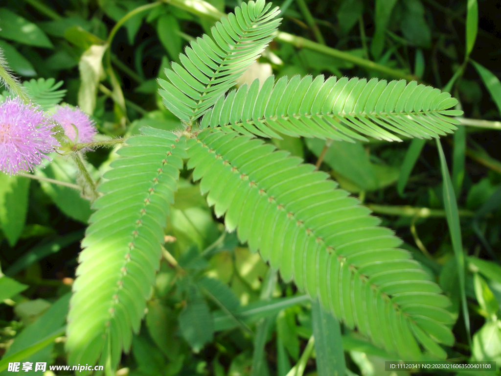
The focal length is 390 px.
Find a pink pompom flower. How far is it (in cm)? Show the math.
Pixel: (77, 121)
Edge pixels: (56, 107), (92, 138)
Span in pixels = √((92 − 56)² + (138 − 107)²) = 48 px
Actual span ≈ 1.1 cm
Depth = focal length × actual span / span in pixels = 390 × 1.1 / 48 = 8.9 cm
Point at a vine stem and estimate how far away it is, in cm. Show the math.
Pixel: (49, 180)
Edge pixels: (17, 173), (81, 187)
Span in pixels = √((81 − 17)² + (187 − 173)²) = 66 px
Actual span ≈ 1.6 cm
Depth = focal length × actual span / span in pixels = 390 × 1.6 / 66 = 9.5 cm
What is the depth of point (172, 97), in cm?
7.6
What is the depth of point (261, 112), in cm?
7.4
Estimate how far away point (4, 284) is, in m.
0.11
